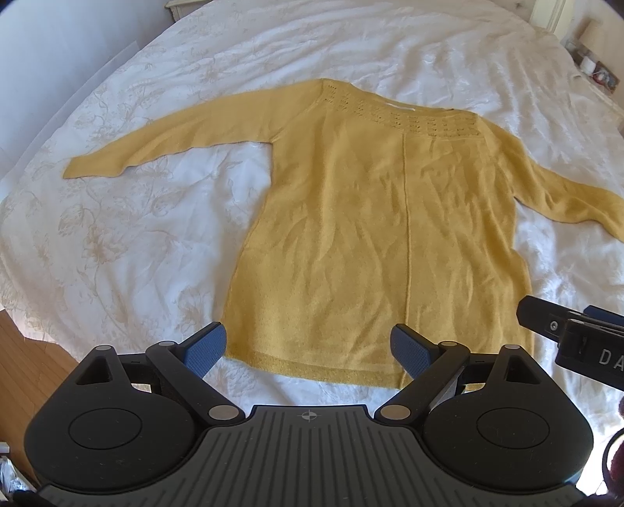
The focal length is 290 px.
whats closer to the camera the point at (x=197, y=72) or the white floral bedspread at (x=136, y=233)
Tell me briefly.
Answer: The white floral bedspread at (x=136, y=233) is the nearer one.
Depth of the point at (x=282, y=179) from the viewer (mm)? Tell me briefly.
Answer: 389 mm from the camera.
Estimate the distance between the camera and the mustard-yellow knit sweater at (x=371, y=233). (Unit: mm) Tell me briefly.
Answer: Close to 355 mm.
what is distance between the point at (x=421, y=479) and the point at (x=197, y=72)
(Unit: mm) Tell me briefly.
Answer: About 692 mm, straight-line.
